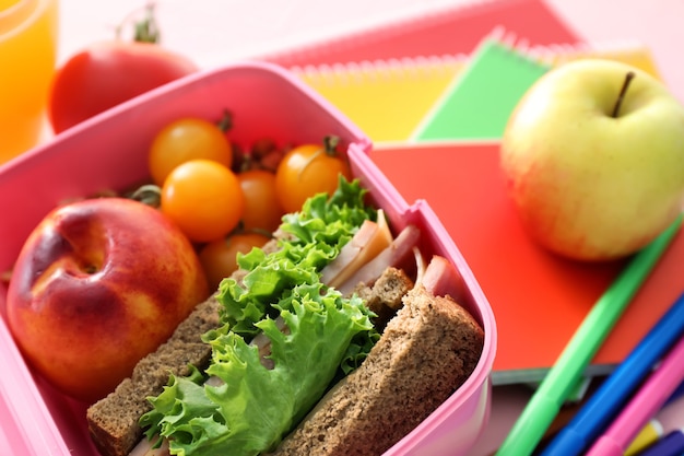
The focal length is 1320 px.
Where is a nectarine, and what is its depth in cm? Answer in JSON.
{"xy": [101, 292], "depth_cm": 45.5}
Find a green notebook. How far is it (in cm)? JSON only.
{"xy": [481, 94], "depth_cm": 61.0}
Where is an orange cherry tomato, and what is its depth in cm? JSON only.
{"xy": [203, 199], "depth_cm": 49.2}
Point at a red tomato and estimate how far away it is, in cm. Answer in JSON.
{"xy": [109, 79], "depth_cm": 54.2}
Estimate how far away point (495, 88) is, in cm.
61.3
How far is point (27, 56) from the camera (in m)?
0.529
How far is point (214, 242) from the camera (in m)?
0.510
